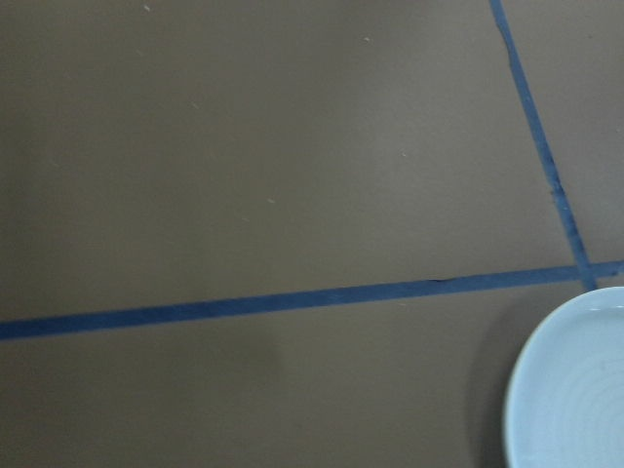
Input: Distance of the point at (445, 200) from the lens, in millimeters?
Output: I'd estimate 304 mm.
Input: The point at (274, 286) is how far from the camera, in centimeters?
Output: That's 27.1 cm.
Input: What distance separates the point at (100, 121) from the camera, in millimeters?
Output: Its depth is about 291 mm.
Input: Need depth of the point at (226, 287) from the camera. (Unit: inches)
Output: Around 10.5 in.
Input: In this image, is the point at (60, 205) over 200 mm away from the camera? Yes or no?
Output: yes
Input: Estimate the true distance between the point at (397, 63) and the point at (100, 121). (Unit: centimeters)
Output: Looks like 21.0 cm.
